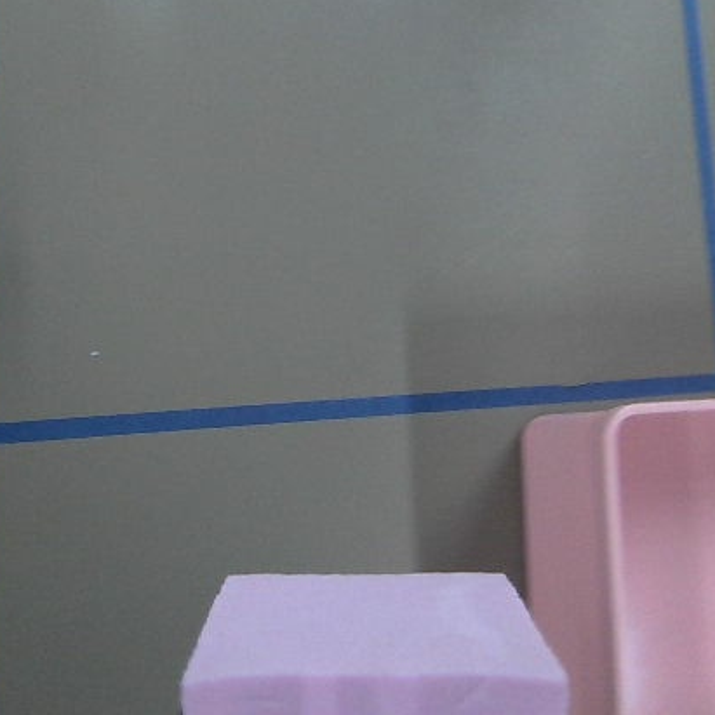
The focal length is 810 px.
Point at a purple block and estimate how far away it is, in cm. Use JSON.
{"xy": [425, 644], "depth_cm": 11.9}
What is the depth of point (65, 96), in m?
0.392
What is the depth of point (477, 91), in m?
0.422
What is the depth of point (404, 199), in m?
0.412
